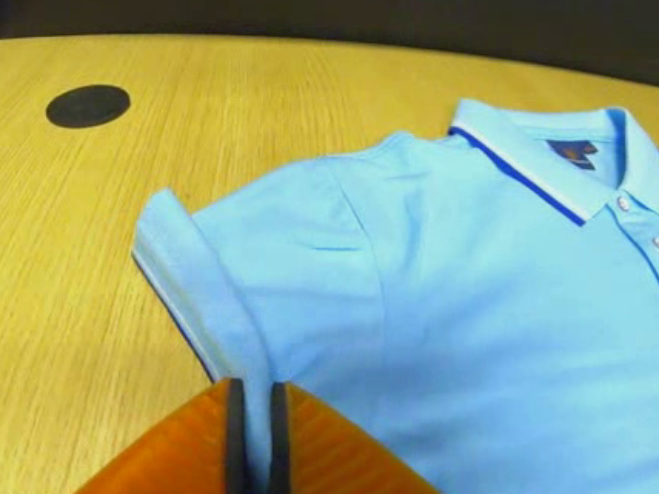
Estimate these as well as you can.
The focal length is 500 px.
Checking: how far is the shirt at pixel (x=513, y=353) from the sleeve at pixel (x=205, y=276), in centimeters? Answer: 12.4cm
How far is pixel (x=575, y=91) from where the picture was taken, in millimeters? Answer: 400mm
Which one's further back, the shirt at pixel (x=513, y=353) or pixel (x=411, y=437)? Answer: the shirt at pixel (x=513, y=353)
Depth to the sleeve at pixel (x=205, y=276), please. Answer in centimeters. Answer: 17.1cm
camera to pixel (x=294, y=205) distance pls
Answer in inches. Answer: 8.8in
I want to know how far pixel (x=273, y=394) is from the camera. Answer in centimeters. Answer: 13.9cm
